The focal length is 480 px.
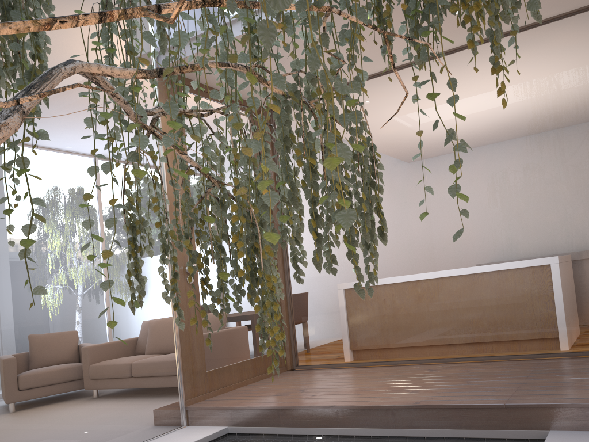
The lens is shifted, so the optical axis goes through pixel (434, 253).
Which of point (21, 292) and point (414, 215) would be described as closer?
point (21, 292)

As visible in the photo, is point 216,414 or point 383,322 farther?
point 383,322

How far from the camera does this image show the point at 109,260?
3056 mm

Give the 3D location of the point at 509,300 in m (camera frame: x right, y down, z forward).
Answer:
(0.61, 0.35, 3.66)

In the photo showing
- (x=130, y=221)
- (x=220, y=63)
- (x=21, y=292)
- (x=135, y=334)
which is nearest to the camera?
(x=220, y=63)

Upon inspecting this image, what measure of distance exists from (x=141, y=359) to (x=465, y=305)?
2274mm

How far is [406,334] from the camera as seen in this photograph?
400cm

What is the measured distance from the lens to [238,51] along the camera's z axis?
136 inches

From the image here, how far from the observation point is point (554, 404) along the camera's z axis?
241 centimetres

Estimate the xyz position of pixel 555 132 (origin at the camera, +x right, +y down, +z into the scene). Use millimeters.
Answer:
(890, -880, 3518)

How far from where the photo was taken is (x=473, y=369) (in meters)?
3.47

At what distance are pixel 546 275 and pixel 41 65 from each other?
3028mm

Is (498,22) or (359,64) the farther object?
(359,64)

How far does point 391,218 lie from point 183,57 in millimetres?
1918

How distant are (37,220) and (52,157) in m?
0.39

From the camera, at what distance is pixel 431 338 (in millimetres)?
3911

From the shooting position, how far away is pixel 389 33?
0.90 m

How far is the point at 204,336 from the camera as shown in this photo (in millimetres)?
3648

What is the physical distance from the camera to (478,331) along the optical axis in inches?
148

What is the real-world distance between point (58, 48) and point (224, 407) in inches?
97.2

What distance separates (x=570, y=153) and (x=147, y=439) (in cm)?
342

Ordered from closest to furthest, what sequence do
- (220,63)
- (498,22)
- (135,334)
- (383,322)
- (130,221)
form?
(220,63), (498,22), (130,221), (135,334), (383,322)

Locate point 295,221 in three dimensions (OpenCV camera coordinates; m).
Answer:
(-0.44, -0.10, 1.58)
